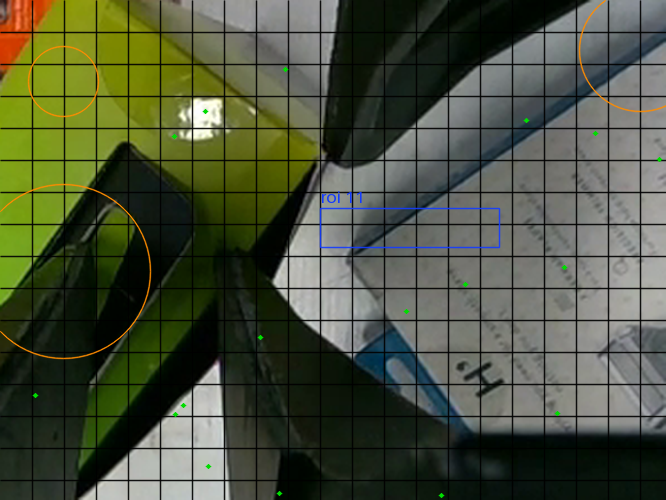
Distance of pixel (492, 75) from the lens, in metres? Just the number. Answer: 0.319
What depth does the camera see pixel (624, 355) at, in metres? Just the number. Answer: 0.296
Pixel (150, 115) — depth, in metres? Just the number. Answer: 0.147
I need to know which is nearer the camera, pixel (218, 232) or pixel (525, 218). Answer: pixel (218, 232)
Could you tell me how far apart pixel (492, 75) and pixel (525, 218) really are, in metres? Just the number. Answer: 0.058
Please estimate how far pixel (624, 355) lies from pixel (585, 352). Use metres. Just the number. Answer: 0.011
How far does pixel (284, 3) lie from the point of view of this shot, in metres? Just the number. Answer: 0.319
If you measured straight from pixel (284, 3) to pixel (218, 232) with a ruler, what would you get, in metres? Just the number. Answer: 0.191
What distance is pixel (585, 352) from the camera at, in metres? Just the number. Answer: 0.296
